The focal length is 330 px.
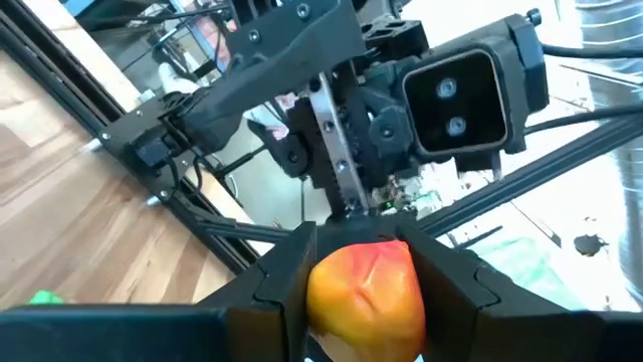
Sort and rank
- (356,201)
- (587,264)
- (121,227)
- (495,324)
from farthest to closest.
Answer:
(587,264) → (121,227) → (356,201) → (495,324)

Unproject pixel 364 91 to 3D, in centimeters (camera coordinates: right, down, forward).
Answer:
(2.0, -4.6, 16.2)

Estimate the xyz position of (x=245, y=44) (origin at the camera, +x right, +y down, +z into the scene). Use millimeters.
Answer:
(-35, -62, 144)

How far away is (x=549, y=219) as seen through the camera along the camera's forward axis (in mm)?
3594

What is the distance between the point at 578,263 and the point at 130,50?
4423 mm

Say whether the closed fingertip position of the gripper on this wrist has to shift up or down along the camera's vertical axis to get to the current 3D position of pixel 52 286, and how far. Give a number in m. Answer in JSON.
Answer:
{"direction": "down", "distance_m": 0.077}

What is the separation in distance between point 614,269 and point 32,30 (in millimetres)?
4257

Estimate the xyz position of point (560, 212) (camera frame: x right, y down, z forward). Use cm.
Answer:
(252.3, 31.1, 342.8)

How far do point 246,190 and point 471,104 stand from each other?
265.7 centimetres

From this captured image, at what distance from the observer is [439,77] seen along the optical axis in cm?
15.3

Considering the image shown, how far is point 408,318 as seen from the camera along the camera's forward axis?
0.240 feet

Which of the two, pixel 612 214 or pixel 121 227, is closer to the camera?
pixel 121 227

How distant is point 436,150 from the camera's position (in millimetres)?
167

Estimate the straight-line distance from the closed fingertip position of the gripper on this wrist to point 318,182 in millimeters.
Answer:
78

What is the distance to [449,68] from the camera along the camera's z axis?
150 millimetres

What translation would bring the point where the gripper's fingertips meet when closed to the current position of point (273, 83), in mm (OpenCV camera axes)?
(-28, -55, 7)

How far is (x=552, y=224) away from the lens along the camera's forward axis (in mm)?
3576

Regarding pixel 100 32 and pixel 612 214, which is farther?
pixel 612 214

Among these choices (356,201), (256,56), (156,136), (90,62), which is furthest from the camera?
(90,62)

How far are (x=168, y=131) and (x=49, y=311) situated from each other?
47.6 cm

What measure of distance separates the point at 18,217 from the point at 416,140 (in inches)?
14.54

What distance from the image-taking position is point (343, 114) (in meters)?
0.163

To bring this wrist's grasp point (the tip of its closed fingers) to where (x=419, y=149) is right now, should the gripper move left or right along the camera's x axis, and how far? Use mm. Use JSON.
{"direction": "right", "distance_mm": 40}

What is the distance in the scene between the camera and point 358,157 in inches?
6.69

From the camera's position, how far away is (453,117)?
0.517 feet

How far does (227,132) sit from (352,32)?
361 millimetres

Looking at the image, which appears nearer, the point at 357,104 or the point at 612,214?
the point at 357,104
